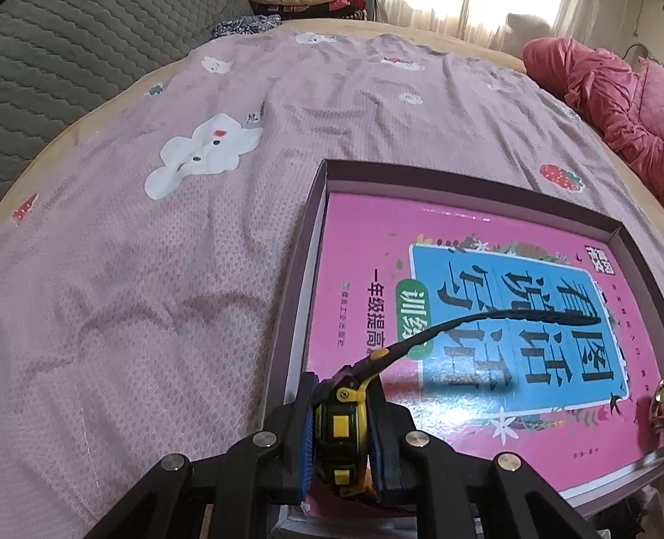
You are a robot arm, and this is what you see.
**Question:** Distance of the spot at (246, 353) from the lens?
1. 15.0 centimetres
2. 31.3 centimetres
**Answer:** 1. 15.0 centimetres

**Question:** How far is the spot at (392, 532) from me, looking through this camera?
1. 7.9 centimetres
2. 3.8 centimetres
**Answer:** 1. 7.9 centimetres

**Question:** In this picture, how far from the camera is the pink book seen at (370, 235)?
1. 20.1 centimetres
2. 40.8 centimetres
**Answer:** 1. 20.1 centimetres

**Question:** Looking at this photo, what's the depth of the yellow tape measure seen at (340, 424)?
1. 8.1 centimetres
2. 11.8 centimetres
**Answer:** 1. 8.1 centimetres

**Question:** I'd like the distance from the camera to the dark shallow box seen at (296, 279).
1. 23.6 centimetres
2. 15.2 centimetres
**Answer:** 2. 15.2 centimetres

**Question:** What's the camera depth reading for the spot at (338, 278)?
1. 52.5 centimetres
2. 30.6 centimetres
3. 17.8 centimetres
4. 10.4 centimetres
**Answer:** 3. 17.8 centimetres

